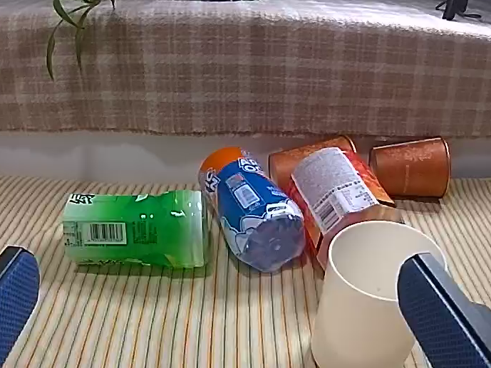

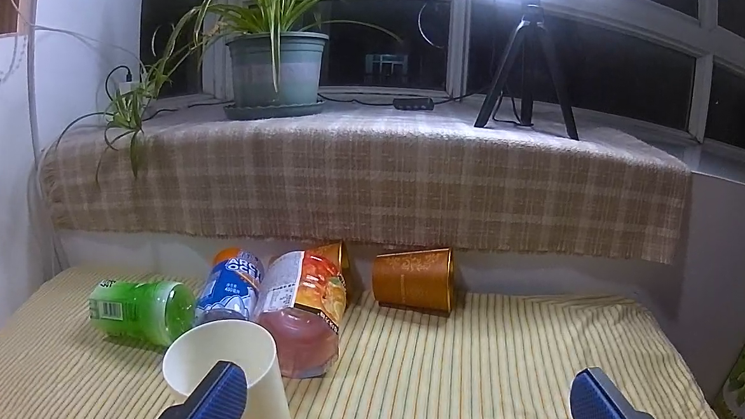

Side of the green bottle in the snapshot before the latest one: left.
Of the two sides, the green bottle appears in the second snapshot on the left.
